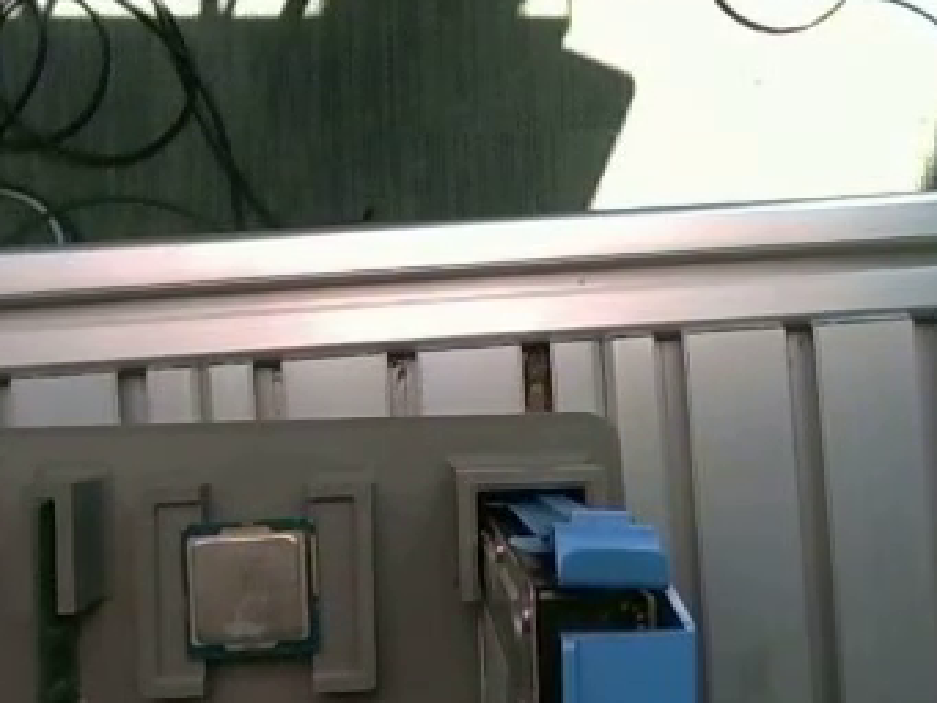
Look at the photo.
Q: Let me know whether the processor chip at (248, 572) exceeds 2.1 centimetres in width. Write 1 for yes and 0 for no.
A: 1
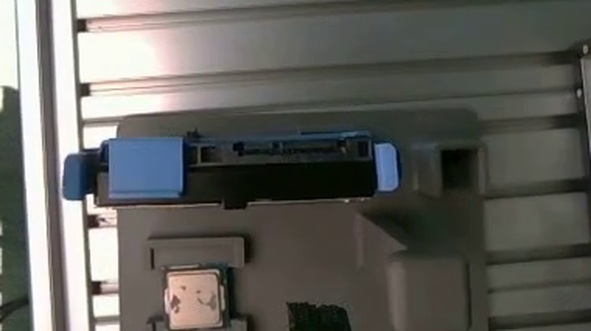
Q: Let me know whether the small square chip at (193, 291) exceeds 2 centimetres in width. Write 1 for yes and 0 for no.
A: 1
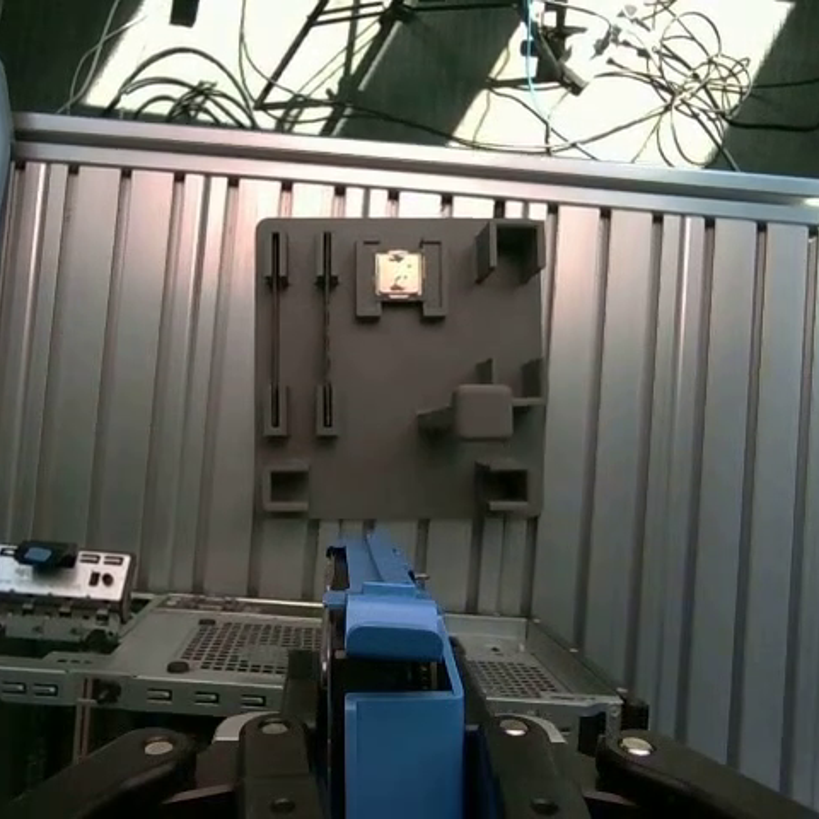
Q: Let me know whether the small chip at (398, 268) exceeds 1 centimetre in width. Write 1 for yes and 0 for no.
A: 1
